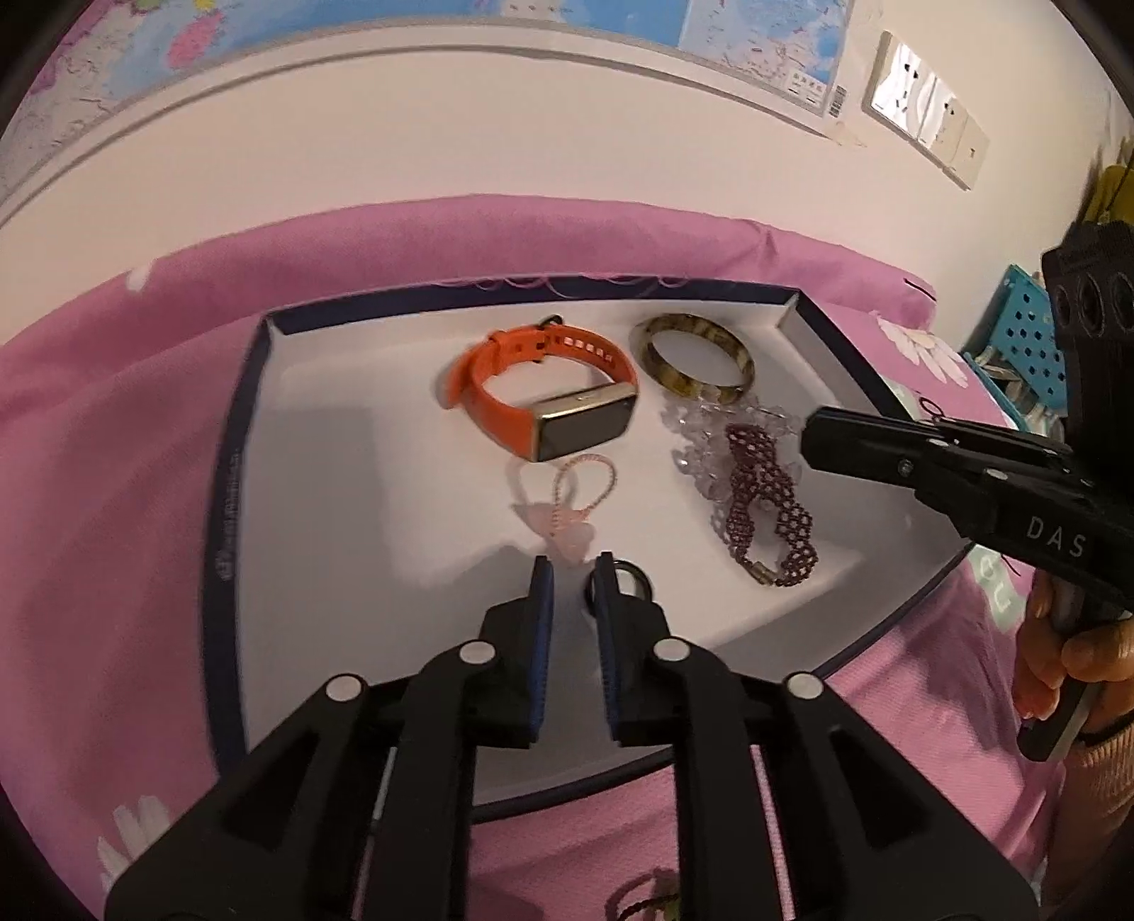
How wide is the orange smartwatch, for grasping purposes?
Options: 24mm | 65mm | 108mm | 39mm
65mm
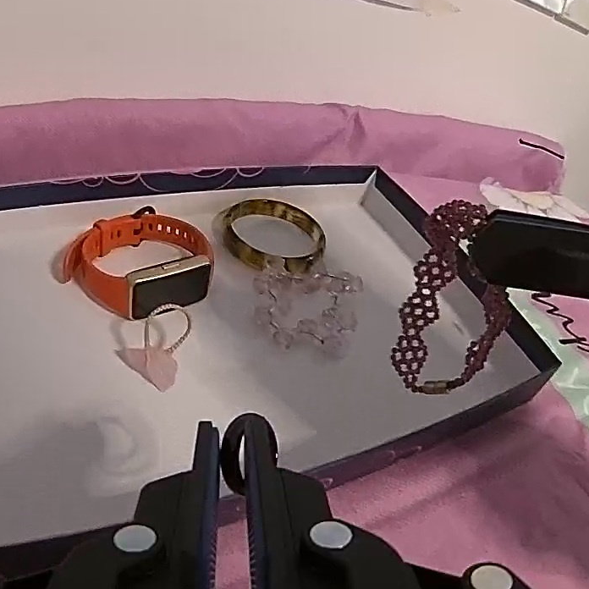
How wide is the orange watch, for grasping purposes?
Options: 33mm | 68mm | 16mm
68mm
